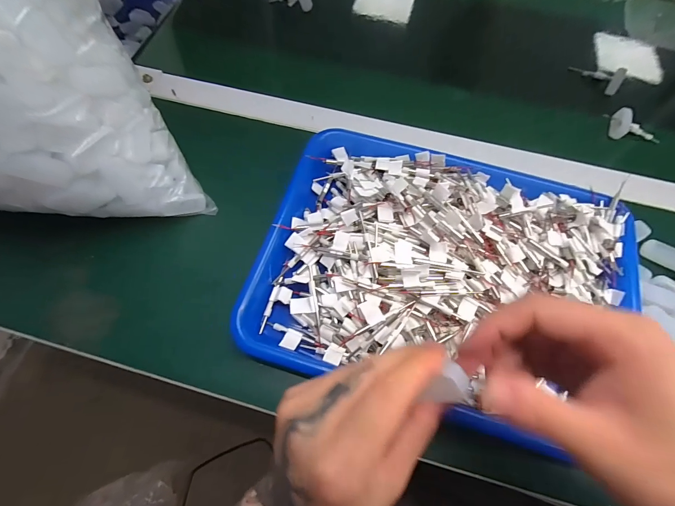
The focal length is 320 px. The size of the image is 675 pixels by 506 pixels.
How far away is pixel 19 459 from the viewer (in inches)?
35.60

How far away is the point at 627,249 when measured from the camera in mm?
299

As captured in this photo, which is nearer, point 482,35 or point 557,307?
point 557,307

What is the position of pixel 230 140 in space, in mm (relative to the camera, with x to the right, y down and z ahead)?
(-172, -182, 518)

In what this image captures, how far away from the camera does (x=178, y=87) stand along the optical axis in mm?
407

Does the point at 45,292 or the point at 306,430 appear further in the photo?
the point at 45,292

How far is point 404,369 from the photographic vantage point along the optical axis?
16.2cm

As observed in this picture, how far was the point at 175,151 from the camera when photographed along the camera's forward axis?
31.6cm

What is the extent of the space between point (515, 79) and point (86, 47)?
1.156 metres

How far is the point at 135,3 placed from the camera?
64.9 cm

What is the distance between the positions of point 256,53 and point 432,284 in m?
0.727

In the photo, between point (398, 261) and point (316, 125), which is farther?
point (316, 125)

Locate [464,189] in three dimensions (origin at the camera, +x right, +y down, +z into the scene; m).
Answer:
(0.121, -0.060, 0.306)

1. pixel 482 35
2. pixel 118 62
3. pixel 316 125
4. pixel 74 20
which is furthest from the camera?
pixel 482 35

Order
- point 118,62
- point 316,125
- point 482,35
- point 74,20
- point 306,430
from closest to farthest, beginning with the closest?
point 306,430, point 74,20, point 118,62, point 316,125, point 482,35

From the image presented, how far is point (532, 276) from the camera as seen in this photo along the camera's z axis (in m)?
0.292

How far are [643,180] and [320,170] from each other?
1.210ft

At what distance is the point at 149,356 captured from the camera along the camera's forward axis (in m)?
0.551

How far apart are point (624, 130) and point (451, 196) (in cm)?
25.9

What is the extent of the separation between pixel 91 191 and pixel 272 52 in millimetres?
636

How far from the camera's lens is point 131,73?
0.283 meters

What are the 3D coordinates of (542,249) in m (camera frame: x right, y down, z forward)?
(0.185, -0.003, 0.288)

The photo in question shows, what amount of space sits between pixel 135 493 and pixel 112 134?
0.965 metres
